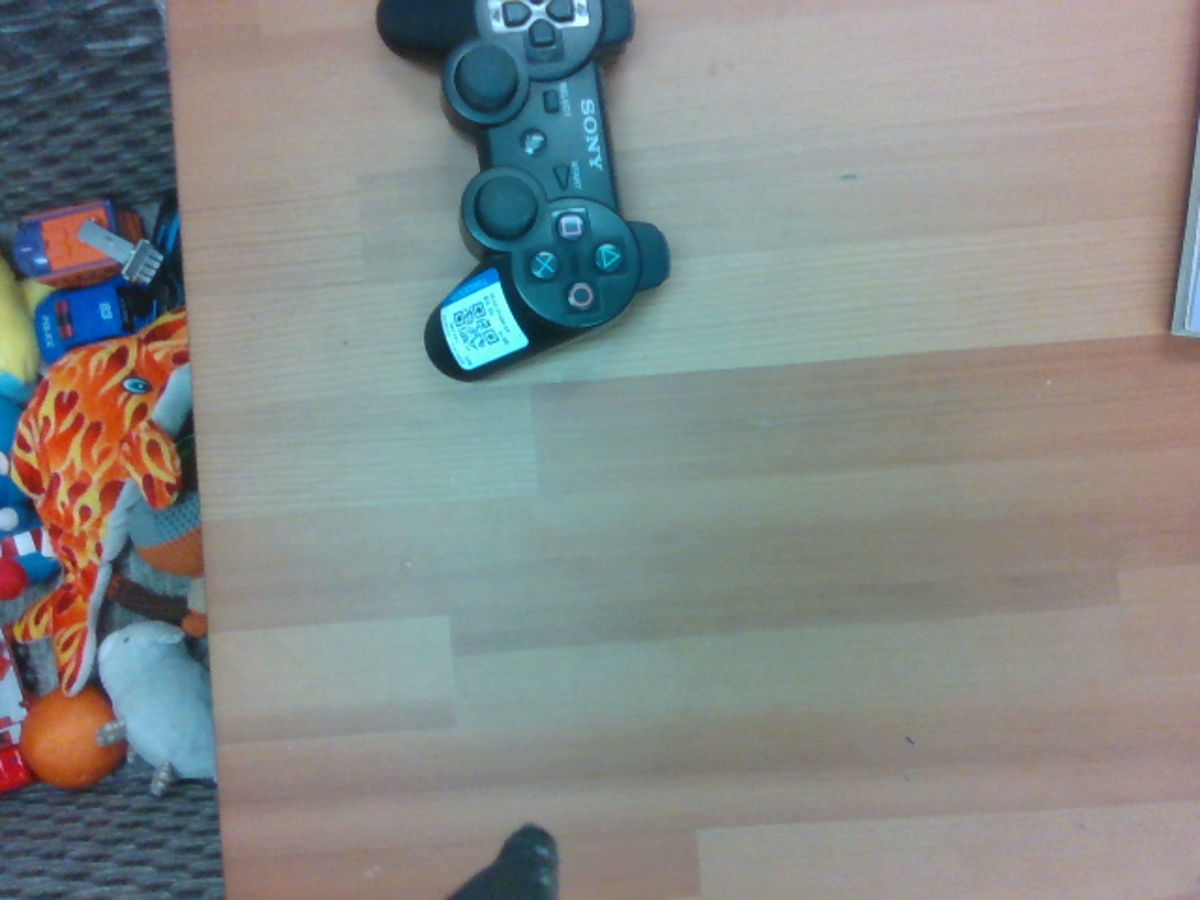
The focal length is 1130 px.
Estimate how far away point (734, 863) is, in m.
0.436
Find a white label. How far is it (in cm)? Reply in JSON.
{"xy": [480, 329], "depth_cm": 41.3}
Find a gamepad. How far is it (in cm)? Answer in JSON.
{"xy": [565, 263], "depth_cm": 40.2}
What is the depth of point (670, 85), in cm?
44.3
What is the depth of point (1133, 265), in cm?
43.5
